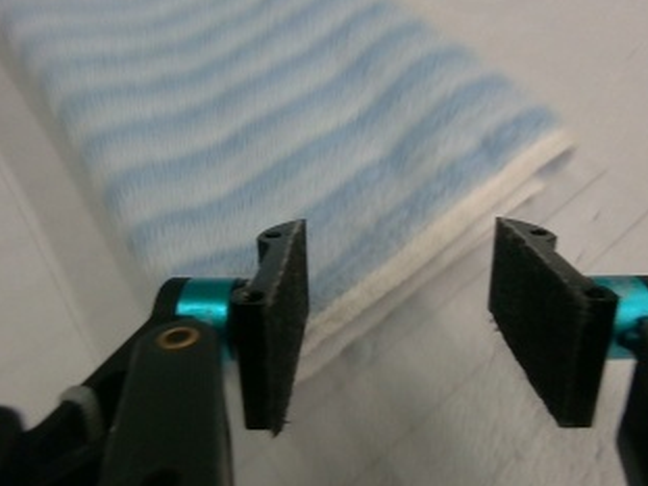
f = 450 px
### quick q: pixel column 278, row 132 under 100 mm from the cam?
no

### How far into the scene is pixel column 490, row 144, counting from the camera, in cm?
13.5 cm

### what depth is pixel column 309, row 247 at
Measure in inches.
4.9 in

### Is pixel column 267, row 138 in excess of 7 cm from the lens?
yes

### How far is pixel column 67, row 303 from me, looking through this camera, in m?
0.135 m

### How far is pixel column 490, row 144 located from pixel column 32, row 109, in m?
0.173 m

